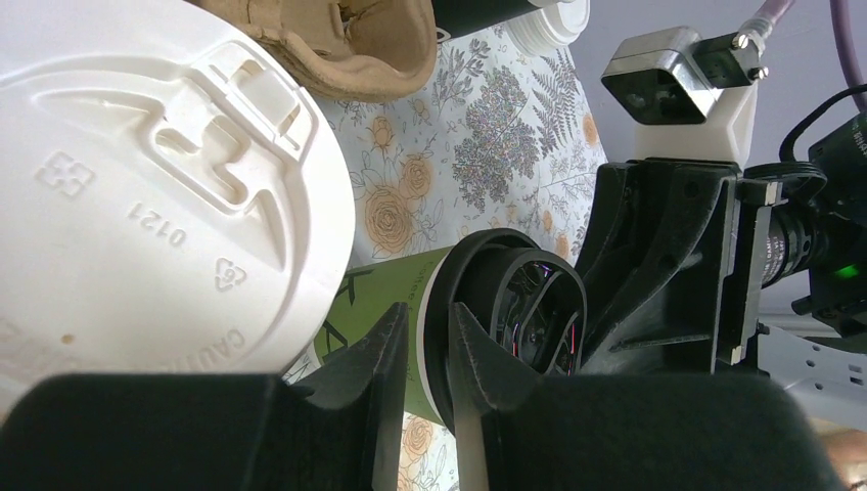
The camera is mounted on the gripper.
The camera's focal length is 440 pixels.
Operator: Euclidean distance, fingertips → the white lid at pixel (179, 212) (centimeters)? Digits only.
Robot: 8.5
